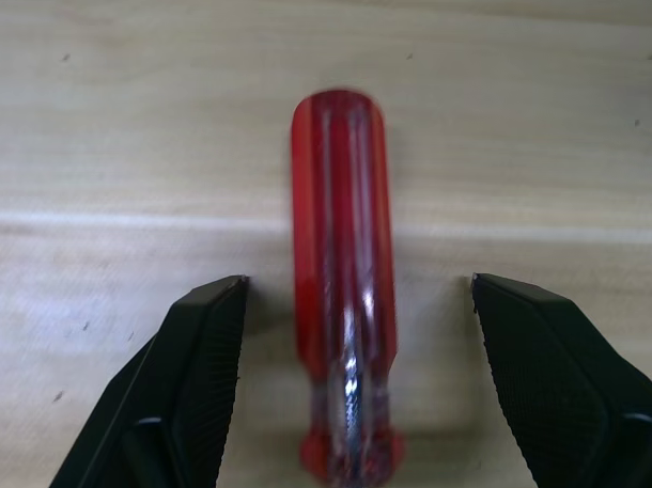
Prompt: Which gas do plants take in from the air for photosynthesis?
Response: Carbon dioxide

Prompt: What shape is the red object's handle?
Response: Long cylinder with a rounded end

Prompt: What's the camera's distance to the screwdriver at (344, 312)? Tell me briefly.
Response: Close to 9.0 centimetres.

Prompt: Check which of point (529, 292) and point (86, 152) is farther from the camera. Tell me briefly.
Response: Point (86, 152) is deeper.

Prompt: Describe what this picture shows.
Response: A tool with a shiny red handle lies on a pale wooden surface between two black gripper fingers.

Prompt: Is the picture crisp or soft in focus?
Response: The picture looks rather soft and slightly blurry.

